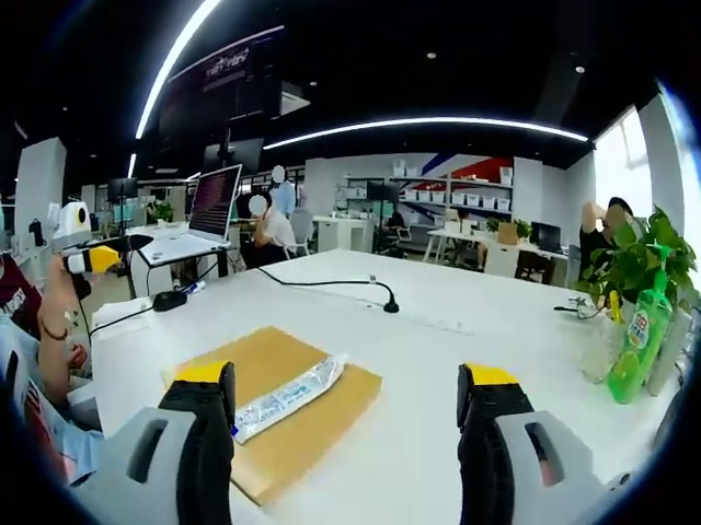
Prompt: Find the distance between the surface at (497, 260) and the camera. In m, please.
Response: 2.29 meters

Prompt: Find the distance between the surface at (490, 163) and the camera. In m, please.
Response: 4.01 meters

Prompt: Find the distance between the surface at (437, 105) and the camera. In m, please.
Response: 2.96 meters

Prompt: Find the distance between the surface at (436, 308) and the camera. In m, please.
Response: 0.54 meters

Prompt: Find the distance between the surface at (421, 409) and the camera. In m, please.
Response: 0.23 meters

